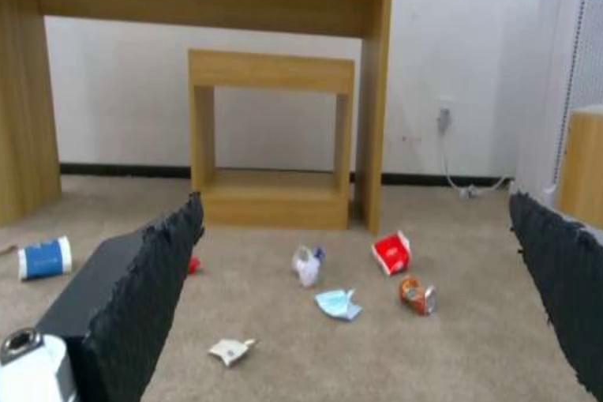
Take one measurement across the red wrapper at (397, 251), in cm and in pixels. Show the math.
Physical size ~ 10.6 cm
Opposite edges: (378, 262), (409, 246)
Apparent size = sqrt((409 - 378)**2 + (262 - 246)**2) = 35 px
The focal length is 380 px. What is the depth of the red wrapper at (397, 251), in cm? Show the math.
Distance from the camera = focal length * physical size / apparent size = 380 * 10.6 / 35 = 115.1 cm
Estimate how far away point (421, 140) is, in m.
2.034
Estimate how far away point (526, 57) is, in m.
1.997
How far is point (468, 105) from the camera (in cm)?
202.1
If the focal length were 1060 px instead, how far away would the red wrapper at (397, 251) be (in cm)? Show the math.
Distance from the camera = focal length * physical size / apparent size = 1060 * 10.6 / 35 = 321.0 cm
